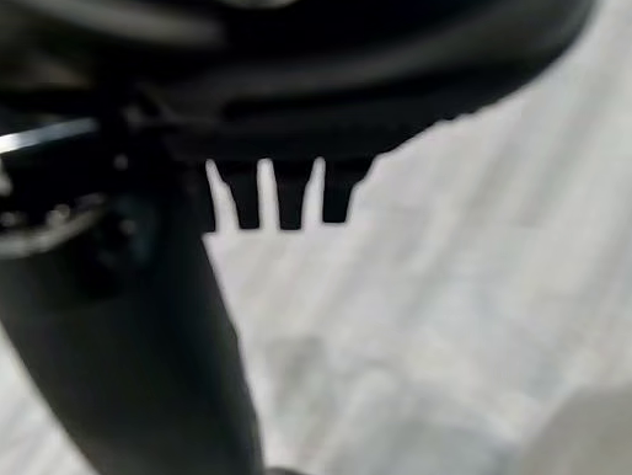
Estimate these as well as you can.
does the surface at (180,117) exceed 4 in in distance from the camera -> nope
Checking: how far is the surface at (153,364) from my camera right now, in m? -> 0.059 m
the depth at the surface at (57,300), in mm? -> 49 mm
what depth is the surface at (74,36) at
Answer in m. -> 0.040 m
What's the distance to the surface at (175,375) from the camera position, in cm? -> 6.2 cm
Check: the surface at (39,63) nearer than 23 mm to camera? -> nope
